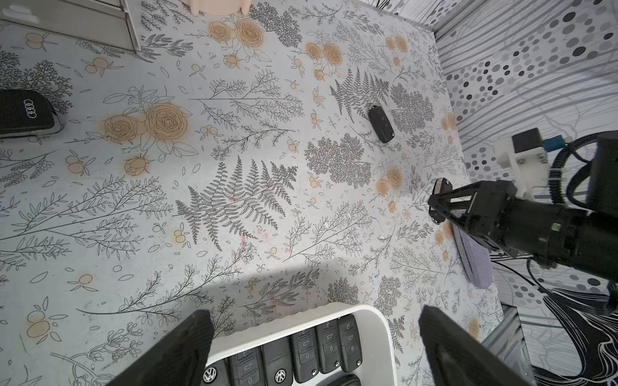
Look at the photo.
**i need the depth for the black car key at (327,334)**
around 0.284 meters

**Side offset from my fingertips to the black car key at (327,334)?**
0.019 meters right

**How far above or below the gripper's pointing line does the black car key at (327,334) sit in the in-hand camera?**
0.193 meters down

